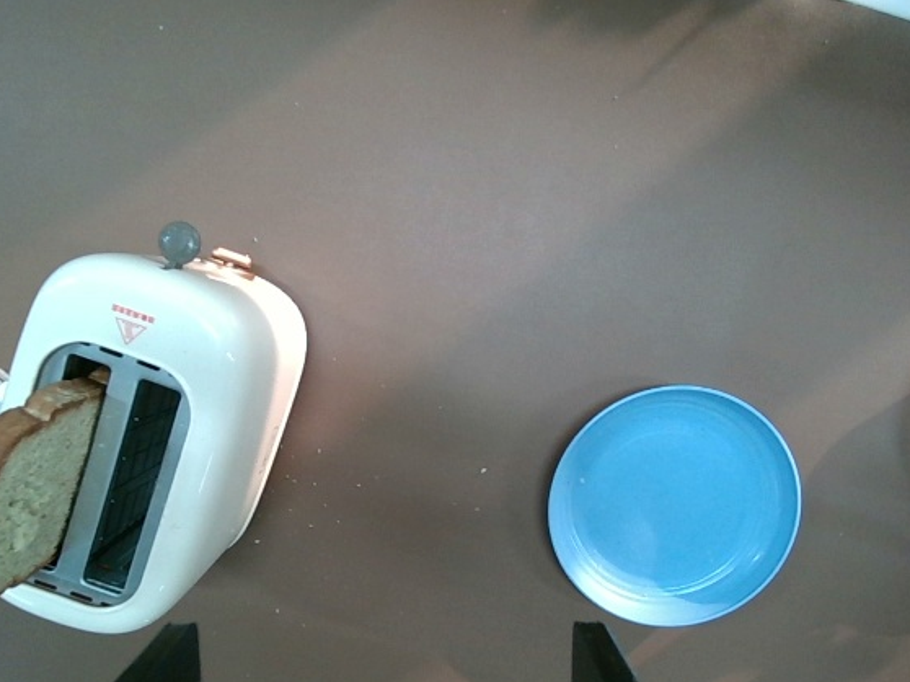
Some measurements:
### If this photo were flipped top to bottom, which half would the toaster appear in, right or left?
Left

### A person stands in front of the camera, facing it. Which of their hands, left or right, is nearer to the blue plate near (674,496)?
Left

